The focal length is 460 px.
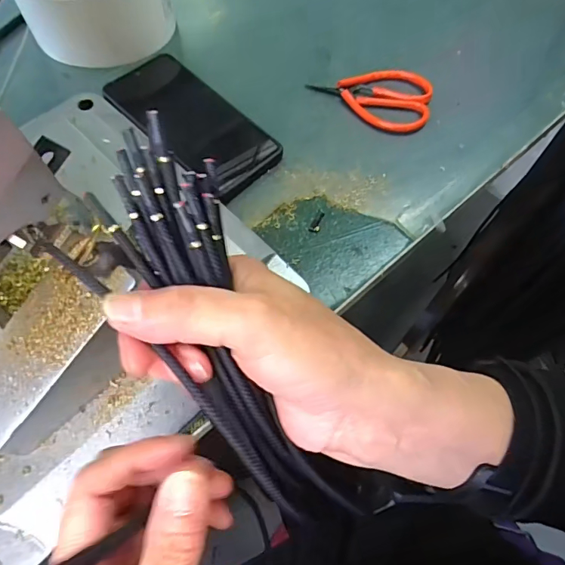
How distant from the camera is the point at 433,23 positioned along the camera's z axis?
484mm

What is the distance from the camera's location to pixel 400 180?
0.391 m

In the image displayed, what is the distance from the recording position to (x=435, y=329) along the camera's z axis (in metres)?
0.789

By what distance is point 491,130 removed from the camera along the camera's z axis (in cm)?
41.3

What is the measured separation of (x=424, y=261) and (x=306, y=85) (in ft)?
3.145

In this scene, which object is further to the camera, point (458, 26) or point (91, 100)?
point (458, 26)

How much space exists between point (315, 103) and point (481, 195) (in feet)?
2.650

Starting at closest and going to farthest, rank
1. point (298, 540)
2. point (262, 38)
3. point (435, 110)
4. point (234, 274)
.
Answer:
1. point (234, 274)
2. point (298, 540)
3. point (435, 110)
4. point (262, 38)

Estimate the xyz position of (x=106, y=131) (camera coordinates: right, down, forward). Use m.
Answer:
(-0.147, -0.126, 0.382)

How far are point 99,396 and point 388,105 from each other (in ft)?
1.138

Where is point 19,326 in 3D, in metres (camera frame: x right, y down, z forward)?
(-0.141, 0.024, 0.248)

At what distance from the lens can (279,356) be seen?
166 millimetres

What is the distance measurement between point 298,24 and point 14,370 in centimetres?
42.8

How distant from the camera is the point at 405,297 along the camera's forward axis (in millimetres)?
1369

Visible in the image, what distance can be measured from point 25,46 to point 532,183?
548mm

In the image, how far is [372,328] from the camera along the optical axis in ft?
4.593

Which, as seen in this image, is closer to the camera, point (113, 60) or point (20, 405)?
point (20, 405)

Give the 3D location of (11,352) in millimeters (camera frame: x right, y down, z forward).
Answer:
(-144, 37, 246)

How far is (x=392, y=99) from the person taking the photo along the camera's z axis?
0.428 metres

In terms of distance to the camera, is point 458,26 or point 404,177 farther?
point 458,26

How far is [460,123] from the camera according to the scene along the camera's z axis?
1.375 feet

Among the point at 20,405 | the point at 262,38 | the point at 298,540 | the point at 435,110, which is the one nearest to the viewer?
the point at 20,405

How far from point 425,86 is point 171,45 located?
0.829 feet
